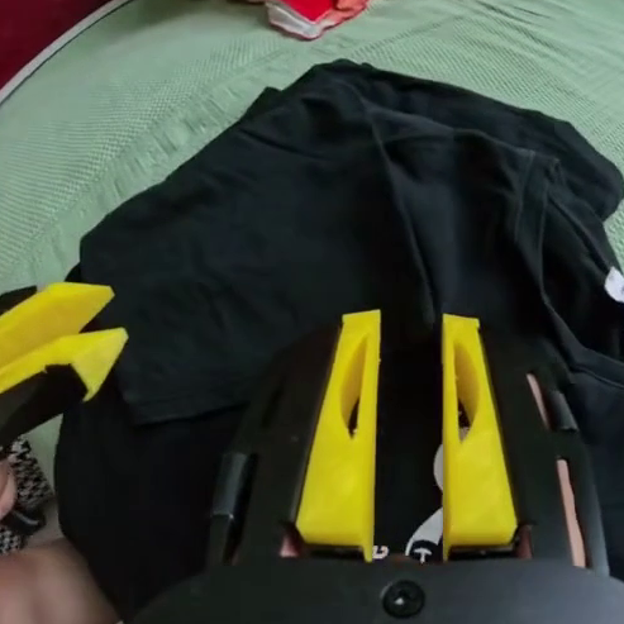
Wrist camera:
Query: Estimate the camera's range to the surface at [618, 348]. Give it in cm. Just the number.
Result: 17.6
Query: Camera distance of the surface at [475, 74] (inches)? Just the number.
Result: 12.6
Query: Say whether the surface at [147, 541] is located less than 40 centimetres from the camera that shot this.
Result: yes
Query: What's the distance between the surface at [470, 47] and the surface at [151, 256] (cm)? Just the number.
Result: 42.4
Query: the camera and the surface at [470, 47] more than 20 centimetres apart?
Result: yes
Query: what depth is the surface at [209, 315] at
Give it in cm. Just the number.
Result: 22.2
